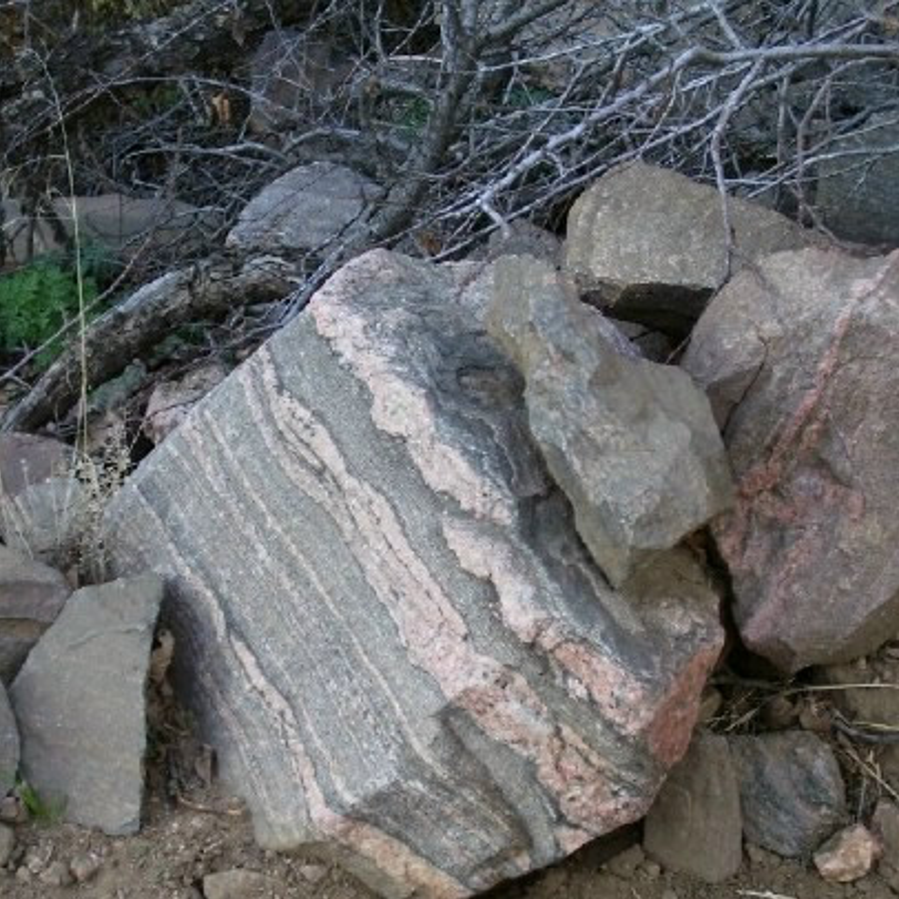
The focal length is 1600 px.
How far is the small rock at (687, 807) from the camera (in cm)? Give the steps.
Edge pixels: (704, 730), (704, 883)
Physical span ≈ 29.3 cm
Apparent span = 883 - 730 = 153 px
Distance = focal length * physical span / apparent span = 1600 * 29.3 / 153 = 306.4 cm
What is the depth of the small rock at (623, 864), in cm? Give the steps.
Edge pixels: (610, 872), (644, 852)
Physical span ≈ 7.6 cm
Apparent span = sqrt((644 - 610)^2 + (872 - 852)^2) = 39 px
Distance = focal length * physical span / apparent span = 1600 * 7.6 / 39 = 311.8 cm
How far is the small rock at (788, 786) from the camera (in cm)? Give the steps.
Edge pixels: (788, 730), (788, 857)
Physical span ≈ 24.7 cm
Apparent span = 857 - 730 = 127 px
Distance = focal length * physical span / apparent span = 1600 * 24.7 / 127 = 311.2 cm
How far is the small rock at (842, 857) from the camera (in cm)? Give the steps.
Edge pixels: (823, 879), (872, 833)
Physical span ≈ 12.8 cm
Apparent span = sqrt((872 - 823)^2 + (879 - 833)^2) = 67 px
Distance = focal length * physical span / apparent span = 1600 * 12.8 / 67 = 305.7 cm
